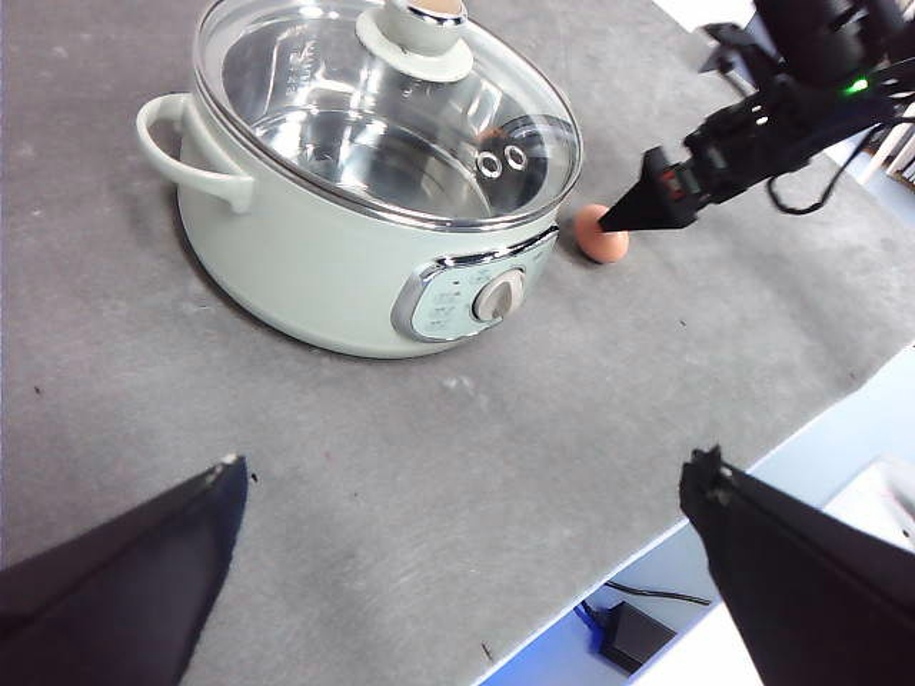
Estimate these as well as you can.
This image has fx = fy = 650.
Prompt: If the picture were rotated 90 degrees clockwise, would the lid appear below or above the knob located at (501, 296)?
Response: Above

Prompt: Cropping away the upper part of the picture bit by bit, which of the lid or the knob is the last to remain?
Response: The knob

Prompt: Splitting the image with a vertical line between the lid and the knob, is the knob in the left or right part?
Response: Right

